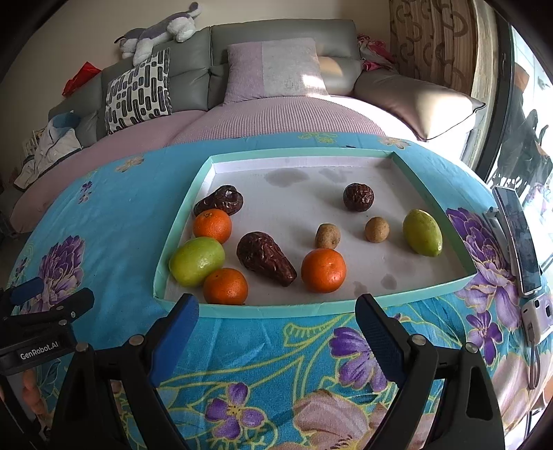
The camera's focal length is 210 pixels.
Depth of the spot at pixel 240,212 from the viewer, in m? 0.24 meters
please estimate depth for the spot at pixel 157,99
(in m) 0.70 meters
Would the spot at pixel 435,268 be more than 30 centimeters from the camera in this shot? no
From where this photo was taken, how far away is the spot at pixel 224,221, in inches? 8 inches
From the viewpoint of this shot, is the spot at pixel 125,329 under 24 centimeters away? yes
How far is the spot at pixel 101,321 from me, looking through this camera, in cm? 15 centimeters
